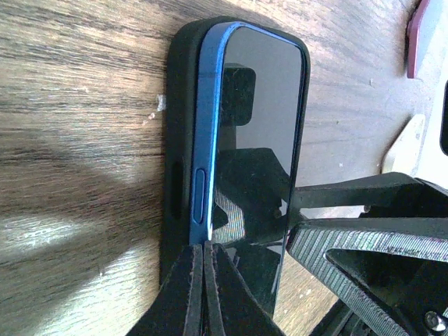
Suppose a hand presses on the camera-view right side of the maroon-edged phone at (424, 19) and shoves it sideways; will the maroon-edged phone at (424, 19) go toward the gripper or away from the gripper? Toward the gripper.
If the maroon-edged phone at (424, 19) is the target, is a leftward correction in the camera view the wrong move? Yes.
